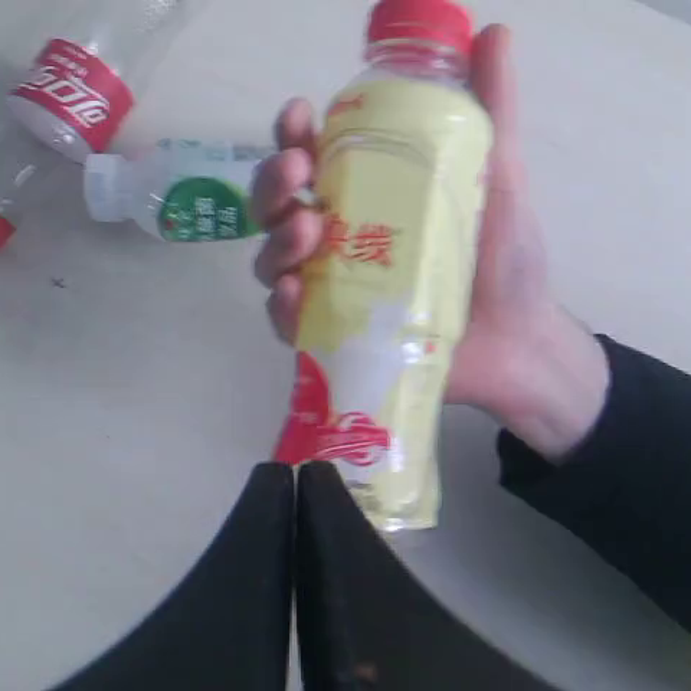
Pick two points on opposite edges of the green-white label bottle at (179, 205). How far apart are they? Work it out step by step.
Actual size ≈ 5.8 cm
Endpoints: (179, 140), (179, 241)
Apparent size = 241 - 140 = 101 px
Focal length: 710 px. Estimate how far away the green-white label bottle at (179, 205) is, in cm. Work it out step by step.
Distance from the camera = focal length * actual size / apparent size = 710 * 5.8 / 101 = 40.8 cm
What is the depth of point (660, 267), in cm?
47.9
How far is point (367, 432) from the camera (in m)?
0.208
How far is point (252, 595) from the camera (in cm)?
7.7
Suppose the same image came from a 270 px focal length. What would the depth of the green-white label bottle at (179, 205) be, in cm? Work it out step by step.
Distance from the camera = focal length * actual size / apparent size = 270 * 5.8 / 101 = 15.5 cm
